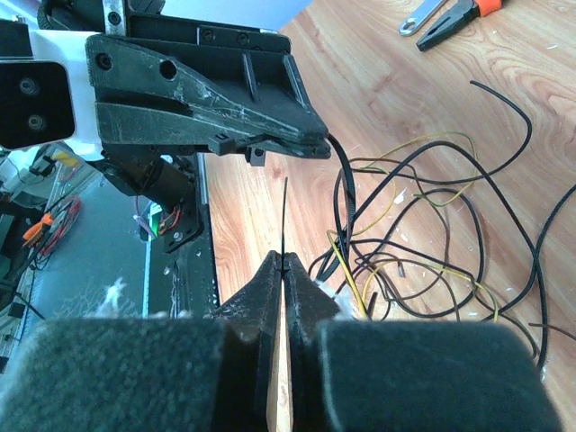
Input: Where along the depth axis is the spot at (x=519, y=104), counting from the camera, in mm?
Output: It's about 306 mm away.
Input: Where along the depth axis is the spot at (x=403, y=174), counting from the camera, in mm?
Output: It's about 341 mm away.
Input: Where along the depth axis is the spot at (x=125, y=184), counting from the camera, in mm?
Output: It's about 468 mm away.
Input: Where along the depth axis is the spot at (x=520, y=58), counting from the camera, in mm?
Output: It's about 329 mm away.
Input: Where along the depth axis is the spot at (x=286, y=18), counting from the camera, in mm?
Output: It's about 682 mm away.
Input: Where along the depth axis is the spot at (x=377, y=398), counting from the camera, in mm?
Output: It's about 30 mm away.
